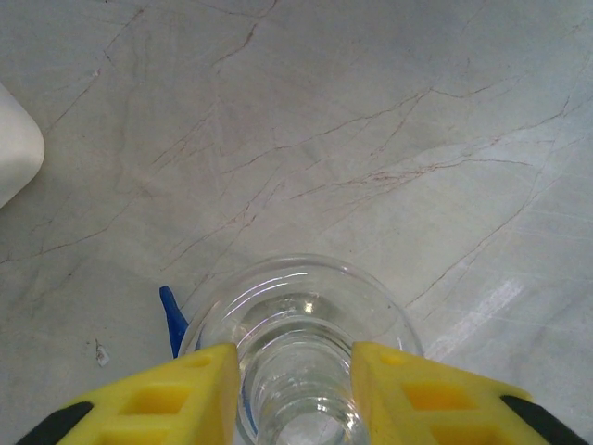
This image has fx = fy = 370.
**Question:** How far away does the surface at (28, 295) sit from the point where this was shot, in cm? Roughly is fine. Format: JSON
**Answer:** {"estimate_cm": 16}

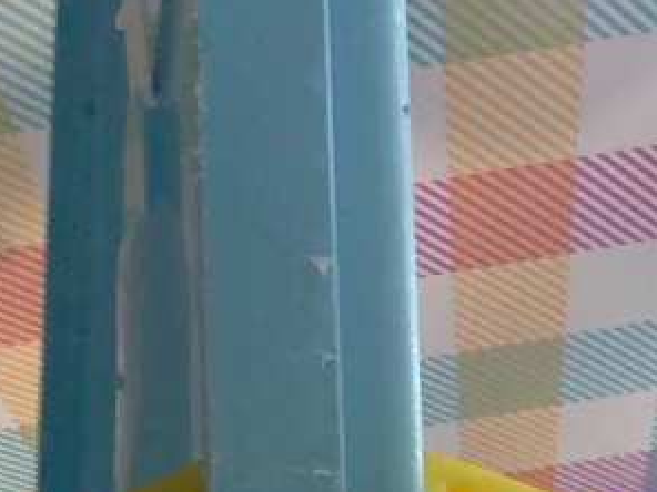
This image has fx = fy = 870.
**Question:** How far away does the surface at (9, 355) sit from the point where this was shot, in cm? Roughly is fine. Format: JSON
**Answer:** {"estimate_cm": 64}

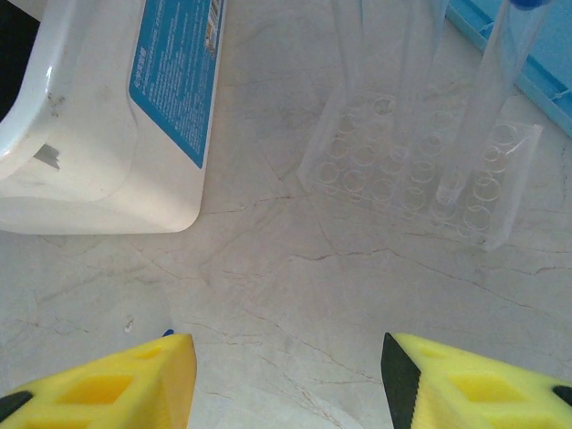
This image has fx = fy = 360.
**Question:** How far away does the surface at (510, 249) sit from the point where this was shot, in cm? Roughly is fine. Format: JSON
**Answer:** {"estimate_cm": 23}

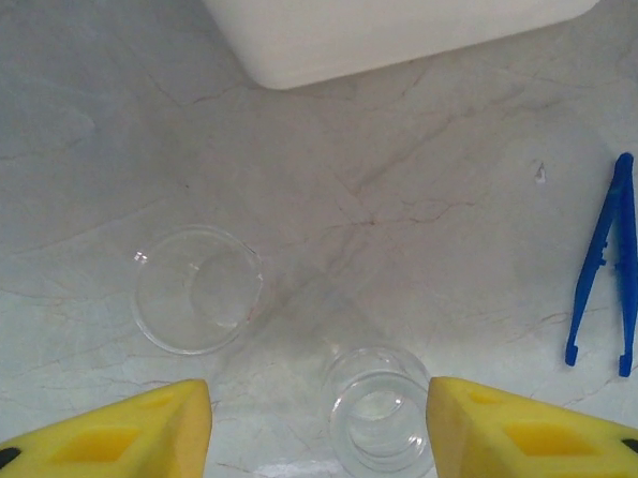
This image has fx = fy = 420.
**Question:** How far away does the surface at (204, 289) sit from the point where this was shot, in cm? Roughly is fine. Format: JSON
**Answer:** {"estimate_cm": 21}

